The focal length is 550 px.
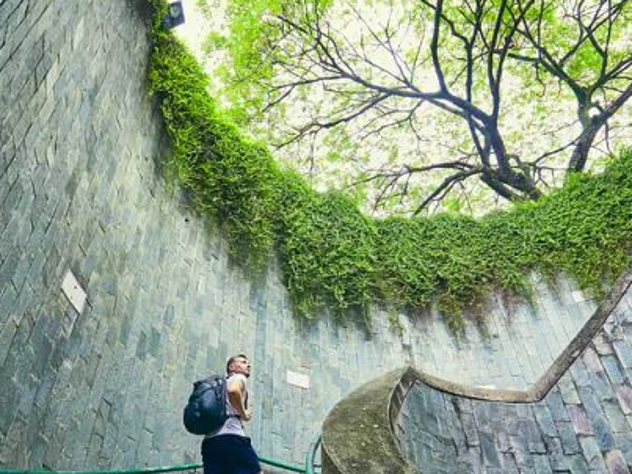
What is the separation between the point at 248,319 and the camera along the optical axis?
7.32m

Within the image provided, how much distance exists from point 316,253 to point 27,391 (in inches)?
210

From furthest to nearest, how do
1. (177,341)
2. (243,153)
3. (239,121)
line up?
(239,121) → (243,153) → (177,341)

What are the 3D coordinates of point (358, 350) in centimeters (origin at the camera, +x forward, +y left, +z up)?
(830, -64, -176)

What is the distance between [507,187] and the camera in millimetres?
12503

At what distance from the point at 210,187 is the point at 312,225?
2.03 metres

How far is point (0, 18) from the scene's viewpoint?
3523 mm

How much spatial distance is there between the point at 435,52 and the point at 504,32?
135 centimetres

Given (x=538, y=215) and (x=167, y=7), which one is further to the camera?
(x=538, y=215)

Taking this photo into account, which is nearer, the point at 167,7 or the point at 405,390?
the point at 405,390

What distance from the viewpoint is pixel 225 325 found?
6914 mm

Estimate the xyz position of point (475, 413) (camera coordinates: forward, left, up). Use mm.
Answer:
(4995, -1474, -1641)

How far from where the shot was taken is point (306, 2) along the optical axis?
11.1 meters

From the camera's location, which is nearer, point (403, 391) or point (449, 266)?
point (403, 391)

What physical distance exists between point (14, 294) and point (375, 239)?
21.6 feet

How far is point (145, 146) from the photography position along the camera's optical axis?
649 centimetres

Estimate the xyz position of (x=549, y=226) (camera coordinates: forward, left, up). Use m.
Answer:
(9.57, -3.99, 0.15)

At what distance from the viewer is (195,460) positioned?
5.62 metres

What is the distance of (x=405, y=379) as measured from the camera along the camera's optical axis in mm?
4715

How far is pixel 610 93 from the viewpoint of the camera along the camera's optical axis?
12497 millimetres

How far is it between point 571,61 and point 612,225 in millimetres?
4858

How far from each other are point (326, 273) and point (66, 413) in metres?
4.94

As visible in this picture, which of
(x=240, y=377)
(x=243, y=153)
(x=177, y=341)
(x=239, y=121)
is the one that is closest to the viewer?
(x=240, y=377)
